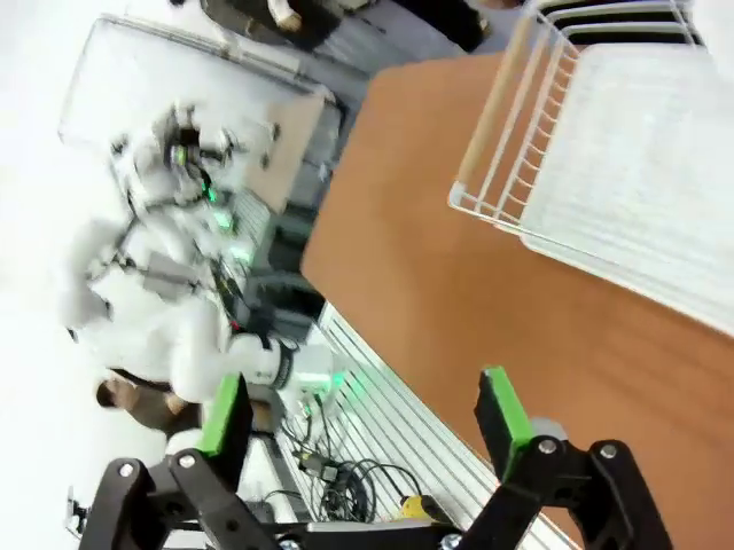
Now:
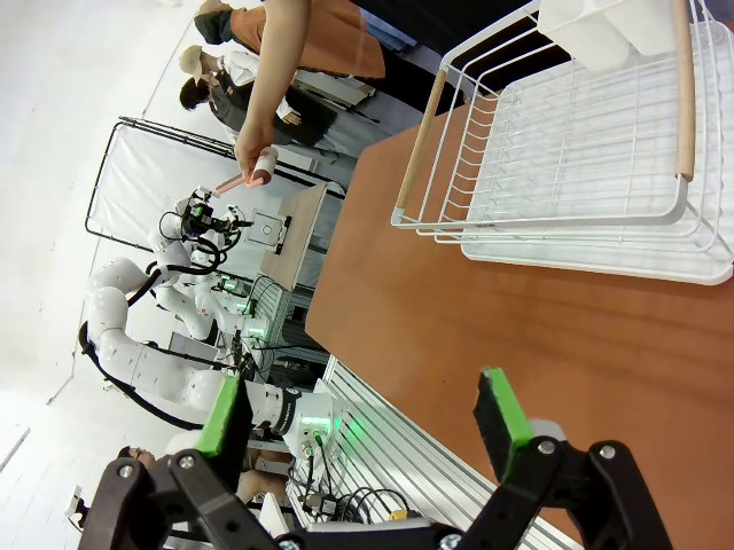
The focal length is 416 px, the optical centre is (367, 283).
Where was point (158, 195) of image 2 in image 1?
[136, 96]
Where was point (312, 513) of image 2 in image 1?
[308, 472]
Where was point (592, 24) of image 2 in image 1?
out of view
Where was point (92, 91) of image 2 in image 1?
out of view
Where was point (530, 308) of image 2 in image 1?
[603, 333]
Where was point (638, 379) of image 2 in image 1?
[709, 448]
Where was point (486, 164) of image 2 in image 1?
[559, 138]
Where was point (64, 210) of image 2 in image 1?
[37, 117]
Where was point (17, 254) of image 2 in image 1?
out of view
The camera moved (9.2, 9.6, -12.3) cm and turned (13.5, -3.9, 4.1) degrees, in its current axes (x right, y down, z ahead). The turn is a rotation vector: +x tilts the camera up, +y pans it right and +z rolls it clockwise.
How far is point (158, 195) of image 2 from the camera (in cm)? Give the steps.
Match in image 1: (136, 96)
Lens distortion: too large to triangulate
Depth ~ 317.4 cm
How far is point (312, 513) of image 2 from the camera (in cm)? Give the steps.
Match in image 1: (308, 472)
Lens distortion: too large to triangulate
Depth ~ 94.4 cm
